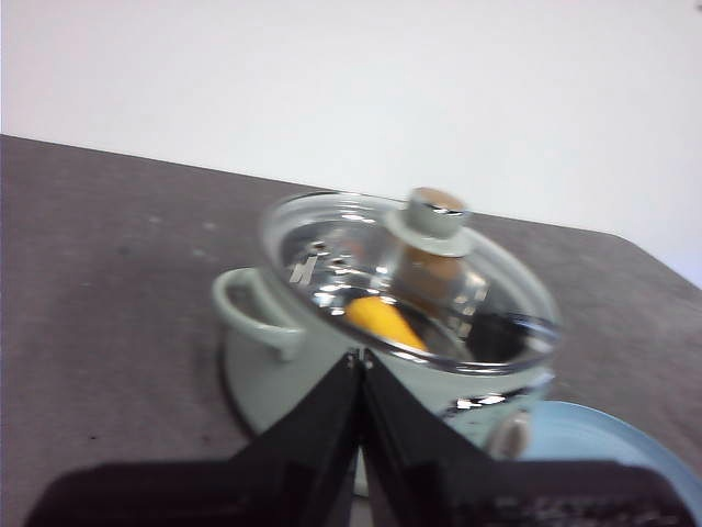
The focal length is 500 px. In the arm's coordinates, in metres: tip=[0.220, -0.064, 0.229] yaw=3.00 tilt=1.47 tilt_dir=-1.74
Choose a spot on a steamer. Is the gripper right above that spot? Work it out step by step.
Steamer: pixel (274, 361)
Where the gripper would land: below the picture
Offset right in the picture ≈ -0.019 m
Offset up in the picture ≈ 0.148 m
Picture right, in the arm's axes = (cos(yaw), sin(yaw)) = (cos(3.00), sin(3.00)) = (-0.990, 0.141)
Picture up, in the arm's axes = (-sin(yaw), cos(yaw)) = (-0.141, -0.990)
Move = offset right × picture right + offset up × picture up = -0.019 × (-0.990, 0.141) + 0.148 × (-0.141, -0.990) = (-0.002, -0.149) m
New position = tip + move = (0.220, -0.064) + (-0.002, -0.149) = (0.218, -0.213) m
Distance to move = √((-0.002)² + (-0.149)²) = 0.149 m
Lined up (within 0.02 m)? 0.149 ≥ 0.02, so no
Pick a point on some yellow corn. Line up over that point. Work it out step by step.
Yellow corn: pixel (384, 322)
Where the gripper would land: below the picture
Offset right in the picture ≈ 0.058 m
Offset up in the picture ≈ 0.230 m
Picture right, in the arm's axes = (cos(yaw), sin(yaw)) = (cos(3.00), sin(3.00)) = (-0.990, 0.141)
Picture up, in the arm's axes = (-sin(yaw), cos(yaw)) = (-0.141, -0.990)
Move = offset right × picture right + offset up × picture up = 0.058 × (-0.990, 0.141) + 0.230 × (-0.141, -0.990) = (-0.090, -0.220) m
New position = tip + move = (0.220, -0.064) + (-0.090, -0.220) = (0.130, -0.284) m
Distance to move = √((-0.090)² + (-0.220)²) = 0.238 m
Already lined up (within 0.02 m)? 0.238 ≥ 0.02, so no
